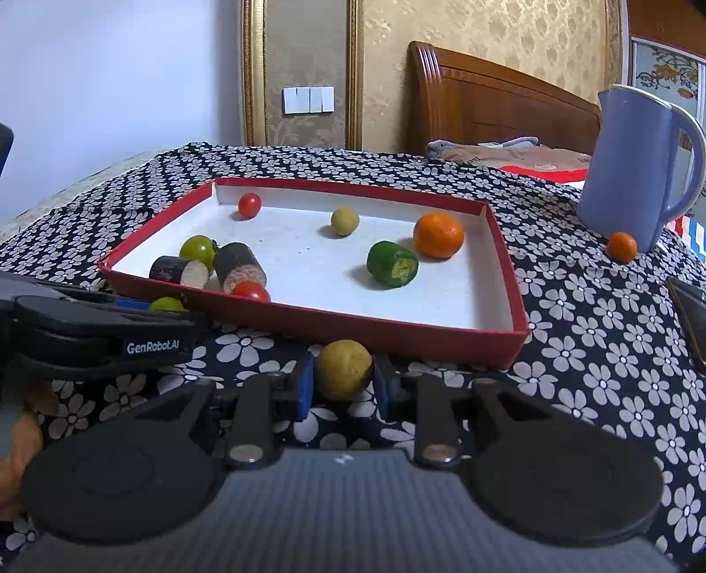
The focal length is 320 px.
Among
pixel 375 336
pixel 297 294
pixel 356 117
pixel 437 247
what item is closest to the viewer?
pixel 375 336

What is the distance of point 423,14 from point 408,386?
1.443 meters

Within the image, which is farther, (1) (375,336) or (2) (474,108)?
(2) (474,108)

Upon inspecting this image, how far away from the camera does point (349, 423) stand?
0.153m

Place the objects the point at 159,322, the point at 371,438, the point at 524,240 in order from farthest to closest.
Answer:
the point at 524,240 → the point at 371,438 → the point at 159,322

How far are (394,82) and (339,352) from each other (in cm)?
126.2

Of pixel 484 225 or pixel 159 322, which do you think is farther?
pixel 484 225

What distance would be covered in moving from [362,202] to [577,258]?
0.252m

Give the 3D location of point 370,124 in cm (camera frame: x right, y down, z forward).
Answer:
(10.8, -58.7, 114.7)

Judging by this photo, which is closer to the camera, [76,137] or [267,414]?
[267,414]

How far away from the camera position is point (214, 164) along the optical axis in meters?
0.589

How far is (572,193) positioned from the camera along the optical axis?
506 millimetres

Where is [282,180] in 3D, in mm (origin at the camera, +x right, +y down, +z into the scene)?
(-66, -111, 353)

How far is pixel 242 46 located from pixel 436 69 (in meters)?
0.727

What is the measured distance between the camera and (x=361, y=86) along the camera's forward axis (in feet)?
3.317

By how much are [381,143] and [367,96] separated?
20.1cm

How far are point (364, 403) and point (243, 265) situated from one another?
0.401 feet

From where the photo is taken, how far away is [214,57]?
33.18 inches

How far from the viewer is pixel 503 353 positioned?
0.569 feet

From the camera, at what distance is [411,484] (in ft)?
0.159

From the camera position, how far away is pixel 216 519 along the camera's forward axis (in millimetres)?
38

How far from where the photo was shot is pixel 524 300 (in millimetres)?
237

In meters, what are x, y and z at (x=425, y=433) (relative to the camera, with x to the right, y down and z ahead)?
(0.018, 0.034, 0.064)
